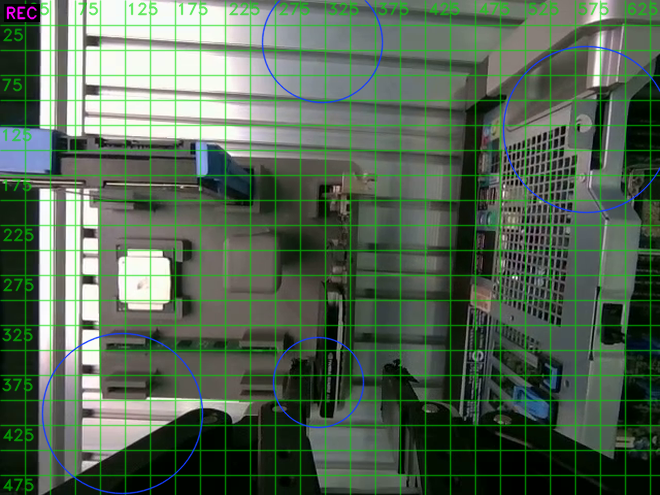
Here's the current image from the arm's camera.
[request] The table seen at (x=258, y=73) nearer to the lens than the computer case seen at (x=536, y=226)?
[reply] No.
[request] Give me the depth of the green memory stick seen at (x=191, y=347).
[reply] 33.0 cm.
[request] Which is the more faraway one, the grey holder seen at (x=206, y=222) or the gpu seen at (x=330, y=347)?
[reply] The grey holder.
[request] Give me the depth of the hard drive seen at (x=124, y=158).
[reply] 19.1 cm.
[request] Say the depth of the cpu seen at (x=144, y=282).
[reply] 32.9 cm.
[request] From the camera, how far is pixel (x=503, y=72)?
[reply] 26.8 cm.
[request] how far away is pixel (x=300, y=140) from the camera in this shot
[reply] 34.6 cm.
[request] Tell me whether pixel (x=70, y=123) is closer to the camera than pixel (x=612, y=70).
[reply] No.
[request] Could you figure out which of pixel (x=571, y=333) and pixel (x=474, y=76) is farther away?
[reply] Pixel (x=474, y=76).
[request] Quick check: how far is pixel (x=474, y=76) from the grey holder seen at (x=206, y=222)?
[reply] 24.8 cm.
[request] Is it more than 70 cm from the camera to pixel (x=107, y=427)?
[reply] No.
